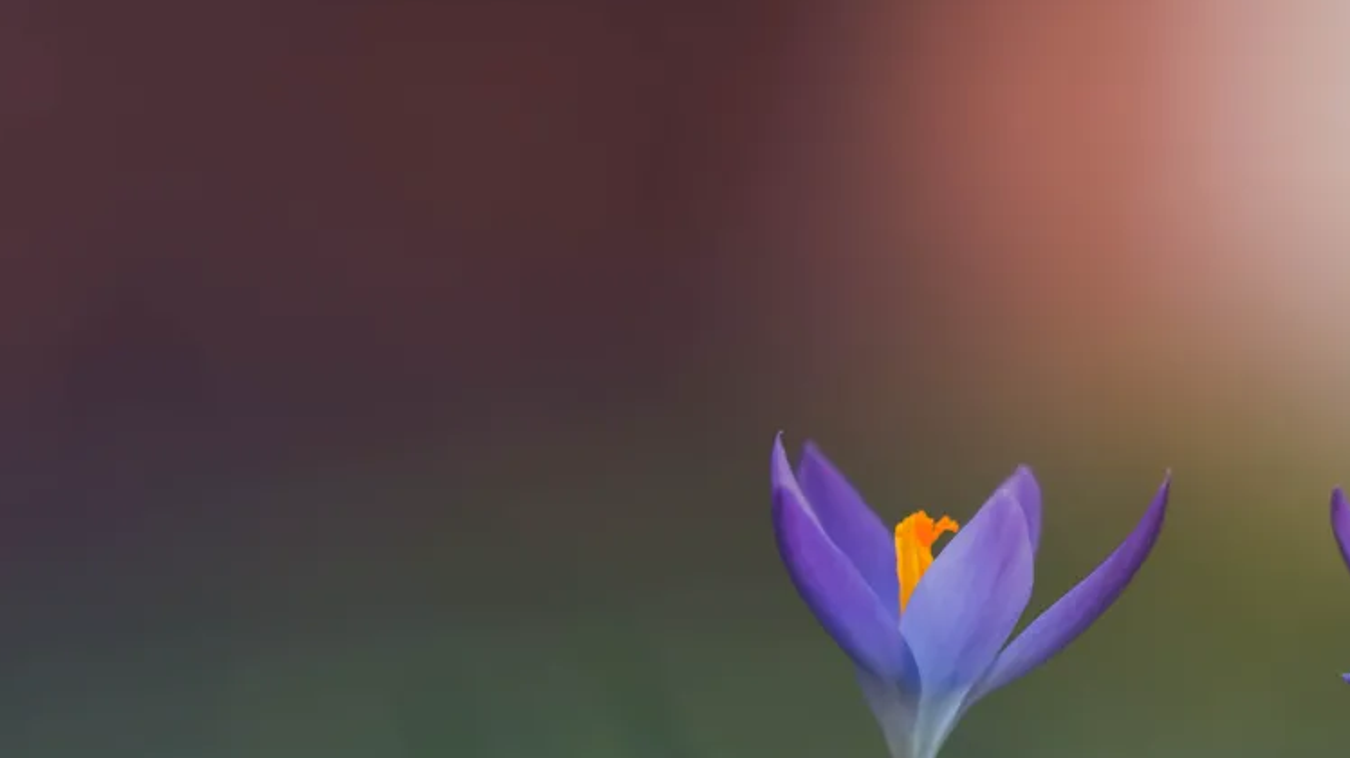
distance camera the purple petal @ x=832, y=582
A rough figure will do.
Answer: 40 cm
